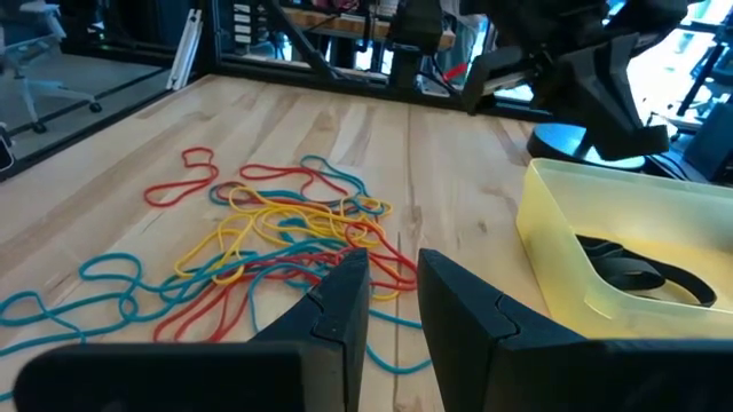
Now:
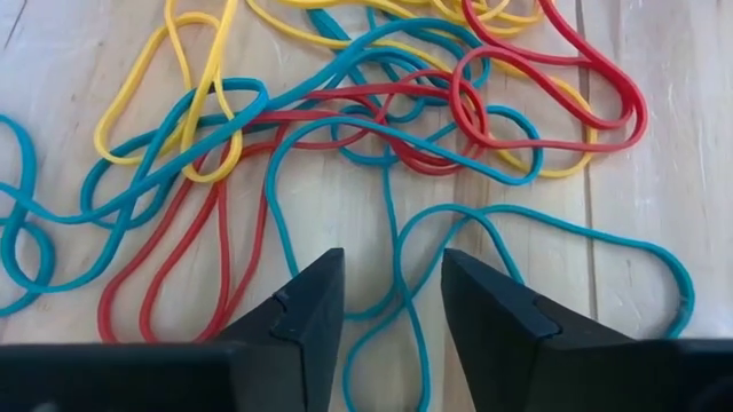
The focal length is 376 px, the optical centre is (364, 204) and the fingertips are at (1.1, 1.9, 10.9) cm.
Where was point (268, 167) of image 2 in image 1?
[252, 282]
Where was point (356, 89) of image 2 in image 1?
[296, 257]
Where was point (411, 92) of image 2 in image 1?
[319, 259]
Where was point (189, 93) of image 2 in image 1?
[222, 253]
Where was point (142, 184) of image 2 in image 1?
[194, 280]
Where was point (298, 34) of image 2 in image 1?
[274, 240]
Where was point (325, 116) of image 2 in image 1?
[282, 263]
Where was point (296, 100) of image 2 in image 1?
[270, 257]
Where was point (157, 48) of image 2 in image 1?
[210, 239]
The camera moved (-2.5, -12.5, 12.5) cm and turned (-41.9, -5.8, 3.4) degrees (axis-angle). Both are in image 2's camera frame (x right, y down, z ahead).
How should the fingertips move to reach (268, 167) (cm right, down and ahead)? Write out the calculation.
Same point in image 1: (252, 282)
Lens distortion: small
With the camera's turn undone = (252, 282) rotated by (41.9, 5.8, -3.4) degrees = (279, -6)
Parallax in y = -6 - 167 = -173 px
Pixels from centre = -6 - 204 = -210 px
Depth = (focal length * move down - pixels from centre * move ahead) / parallax = (376 * (-12.5) - (-210) * 12.5) / (-173) = (-4700 - (-2625)) / (-173) = -2075 / (-173) = 12.0 cm
Right of the camera = (x - centre x) * depth / focal length = (268 - 364) * 12.0 / 376 = -3.1 cm
Down from the camera = (y - centre y) * depth / focal length = (167 - 204) * 12.0 / 376 = -1.2 cm
From the fingertips = (right, down, depth) - fingertips = (-3.1, -1.2, 12.0) - (1.1, 1.9, 10.9) = (-4.2, -3.1, 1.1) cm
Between the fingers? no
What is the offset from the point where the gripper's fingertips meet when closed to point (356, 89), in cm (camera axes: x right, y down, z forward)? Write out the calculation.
Same point in image 1: (296, 257)
Lens distortion: small
With the camera's turn undone = (296, 257) rotated by (41.9, 5.8, -3.4) degrees = (322, -43)
Parallax in y = -43 - 89 = -132 px
Pixels from centre = -43 - 204 = -247 px
Depth = (focal length * move down - pixels from centre * move ahead) / parallax = (376 * (-12.5) - (-247) * 12.5) / (-132) = (-4700 - (-3087.5)) / (-132) = -1612.5 / (-132) = 12.2 cm
Right of the camera = (x - centre x) * depth / focal length = (356 - 364) * 12.2 / 376 = -0.3 cm
Down from the camera = (y - centre y) * depth / focal length = (89 - 204) * 12.2 / 376 = -3.7 cm
From the fingertips = (right, down, depth) - fingertips = (-0.3, -3.7, 12.2) - (1.1, 1.9, 10.9) = (-1.4, -5.6, 1.3) cm
Between the fingers? no
